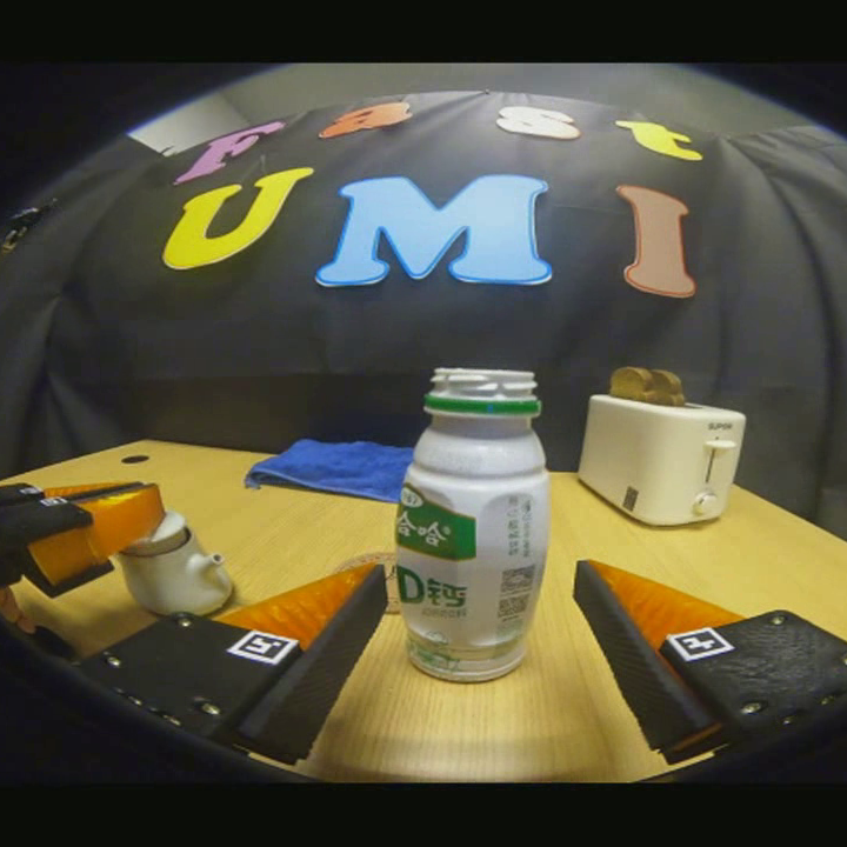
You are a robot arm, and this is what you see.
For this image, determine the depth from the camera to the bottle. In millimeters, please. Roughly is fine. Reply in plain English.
Measured from the camera, the bottle is 125 millimetres away.
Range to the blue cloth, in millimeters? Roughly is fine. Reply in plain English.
From the look of it, the blue cloth is 493 millimetres from the camera.
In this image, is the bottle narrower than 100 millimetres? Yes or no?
yes
